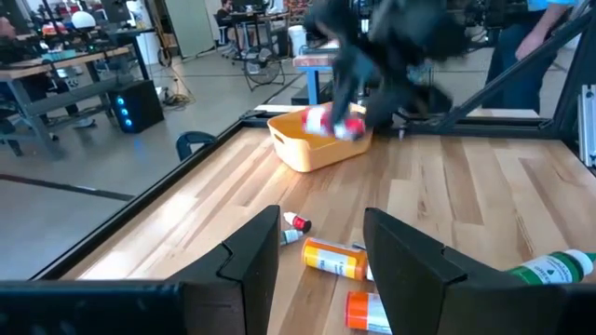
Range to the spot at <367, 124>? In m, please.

0.331 meters or so.

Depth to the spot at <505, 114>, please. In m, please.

0.736 meters or so.

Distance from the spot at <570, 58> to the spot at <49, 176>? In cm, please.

Close to 335.1 centimeters.

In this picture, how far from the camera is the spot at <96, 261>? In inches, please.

Roughly 16.9 inches from the viewpoint.

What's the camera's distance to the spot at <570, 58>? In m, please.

0.566 meters, roughly.

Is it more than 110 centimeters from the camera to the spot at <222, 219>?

Nope

